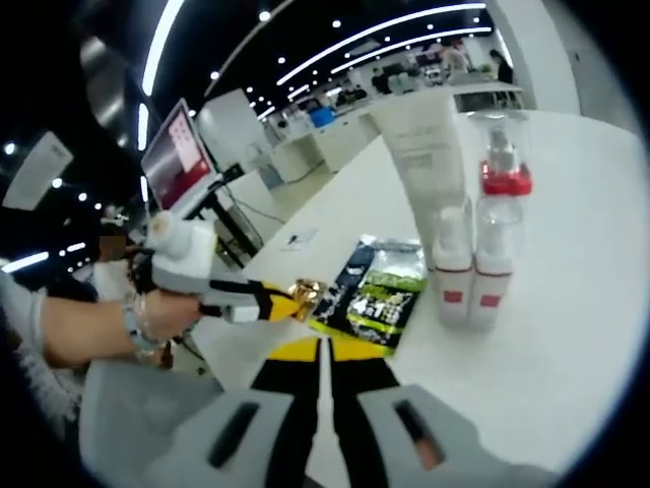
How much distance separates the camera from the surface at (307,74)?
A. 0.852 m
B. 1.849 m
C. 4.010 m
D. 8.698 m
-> C.
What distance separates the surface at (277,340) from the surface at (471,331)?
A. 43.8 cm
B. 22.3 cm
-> B.
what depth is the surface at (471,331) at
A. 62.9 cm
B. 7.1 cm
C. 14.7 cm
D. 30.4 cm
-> C.
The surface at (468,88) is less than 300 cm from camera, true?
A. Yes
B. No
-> A.
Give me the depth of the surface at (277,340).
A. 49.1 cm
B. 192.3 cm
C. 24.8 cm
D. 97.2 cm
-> C.
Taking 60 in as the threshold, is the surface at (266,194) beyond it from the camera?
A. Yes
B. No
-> A.
